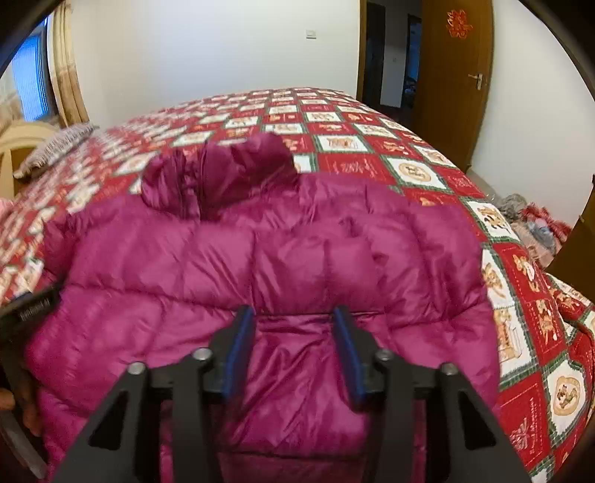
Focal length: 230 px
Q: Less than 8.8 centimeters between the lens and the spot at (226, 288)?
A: no
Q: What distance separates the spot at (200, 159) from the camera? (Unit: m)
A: Around 0.17 meters.
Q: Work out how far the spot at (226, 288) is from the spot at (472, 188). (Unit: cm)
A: Around 37 centimeters, point to point.
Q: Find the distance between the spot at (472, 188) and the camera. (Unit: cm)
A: That's 26 centimeters.
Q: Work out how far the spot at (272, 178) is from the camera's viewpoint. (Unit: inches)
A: I'd estimate 9 inches.
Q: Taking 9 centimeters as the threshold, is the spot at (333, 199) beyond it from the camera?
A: yes
